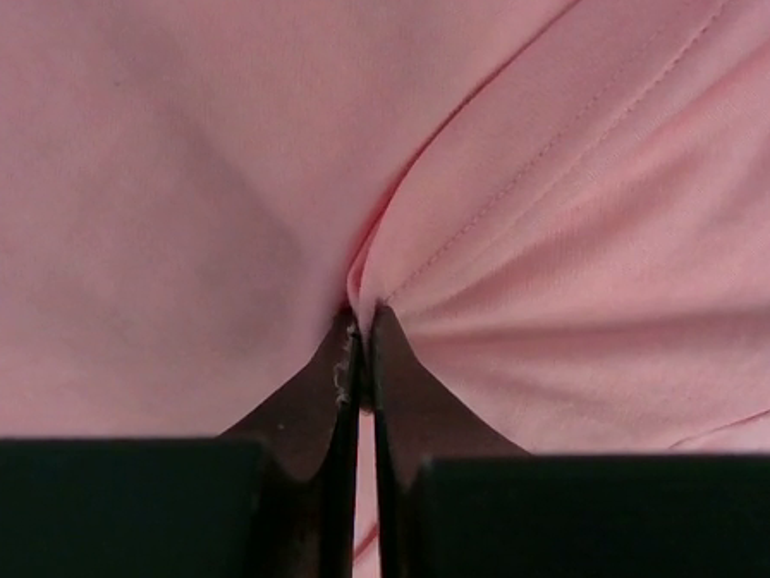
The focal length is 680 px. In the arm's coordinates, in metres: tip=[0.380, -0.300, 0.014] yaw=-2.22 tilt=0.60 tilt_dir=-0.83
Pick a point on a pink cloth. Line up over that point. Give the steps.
Pink cloth: pixel (162, 88)
Going straight down, the gripper lands at: (359, 315)
Gap right in the image ≈ -0.039 m
Gap up in the image ≈ 0.051 m
Image right, in the arm's axes = (cos(yaw), sin(yaw)) = (cos(-2.22), sin(-2.22)) = (-0.605, -0.797)
Image up, in the arm's axes = (-sin(yaw), cos(yaw)) = (0.797, -0.605)
Move = gap right × image right + gap up × image up = -0.039 × (-0.605, -0.797) + 0.051 × (0.797, -0.605) = (0.064, 0.000) m
Goal = tip + move = (0.380, -0.300) + (0.064, 0.000) = (0.444, -0.300) m
Distance to move = √(0.064² + 0.000²) = 0.064 m
Already lined up (within 0.02 m)? 0.064 ≥ 0.02, so no
